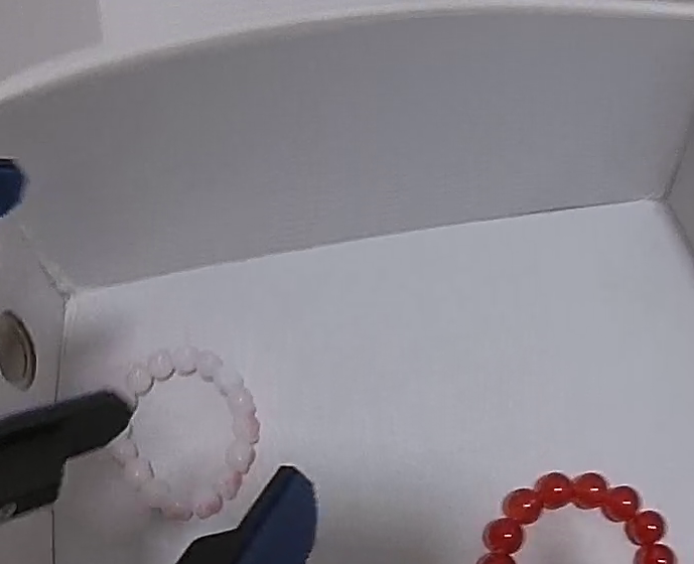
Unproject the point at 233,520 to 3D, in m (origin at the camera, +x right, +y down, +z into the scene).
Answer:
(-0.048, 0.089, 0.226)

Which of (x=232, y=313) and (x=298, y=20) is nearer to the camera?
(x=298, y=20)

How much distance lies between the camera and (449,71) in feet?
0.775

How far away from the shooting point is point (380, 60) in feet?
0.755

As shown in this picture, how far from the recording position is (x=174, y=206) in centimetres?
27.2

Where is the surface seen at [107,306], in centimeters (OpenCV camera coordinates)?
(-12.2, 1.1, 29.6)

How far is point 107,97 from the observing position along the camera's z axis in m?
0.224

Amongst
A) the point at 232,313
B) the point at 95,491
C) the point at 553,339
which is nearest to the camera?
the point at 95,491

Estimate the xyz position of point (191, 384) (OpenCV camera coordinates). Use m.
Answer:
(-0.069, 0.043, 0.263)

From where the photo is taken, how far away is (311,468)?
23.7 cm

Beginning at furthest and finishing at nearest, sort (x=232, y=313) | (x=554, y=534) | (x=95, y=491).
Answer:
1. (x=232, y=313)
2. (x=95, y=491)
3. (x=554, y=534)

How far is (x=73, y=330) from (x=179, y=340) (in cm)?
6.2

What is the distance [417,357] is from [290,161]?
3.91 inches

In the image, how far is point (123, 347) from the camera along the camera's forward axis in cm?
28.0

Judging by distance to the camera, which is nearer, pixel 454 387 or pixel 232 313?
pixel 454 387

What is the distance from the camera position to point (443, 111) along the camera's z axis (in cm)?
25.1

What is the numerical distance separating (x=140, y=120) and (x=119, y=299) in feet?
0.324

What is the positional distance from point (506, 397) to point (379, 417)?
0.053 meters

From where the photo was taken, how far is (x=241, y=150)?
25.5 cm

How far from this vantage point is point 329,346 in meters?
0.270

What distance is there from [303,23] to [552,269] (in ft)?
0.526

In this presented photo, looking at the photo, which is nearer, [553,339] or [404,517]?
[404,517]

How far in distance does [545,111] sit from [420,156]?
0.192 ft
